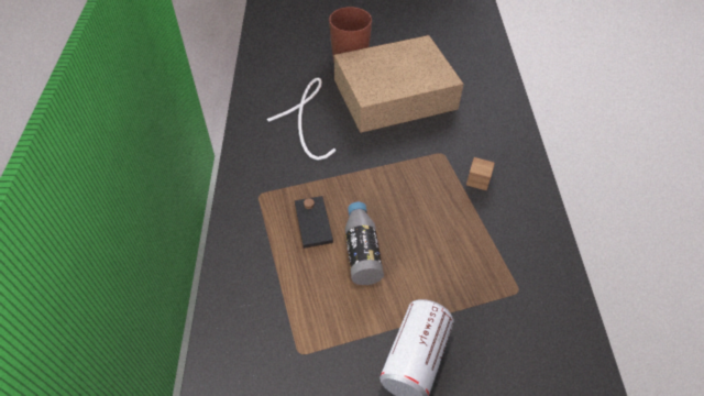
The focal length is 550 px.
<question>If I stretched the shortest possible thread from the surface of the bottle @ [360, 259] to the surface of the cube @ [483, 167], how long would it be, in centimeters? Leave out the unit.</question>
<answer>19.1</answer>
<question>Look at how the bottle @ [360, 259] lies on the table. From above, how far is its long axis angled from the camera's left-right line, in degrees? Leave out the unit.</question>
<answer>83</answer>
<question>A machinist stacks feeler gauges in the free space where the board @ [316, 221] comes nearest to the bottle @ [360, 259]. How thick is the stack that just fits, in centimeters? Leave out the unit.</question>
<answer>2.2</answer>
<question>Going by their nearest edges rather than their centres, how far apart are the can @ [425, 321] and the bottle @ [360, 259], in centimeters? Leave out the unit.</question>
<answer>6.5</answer>
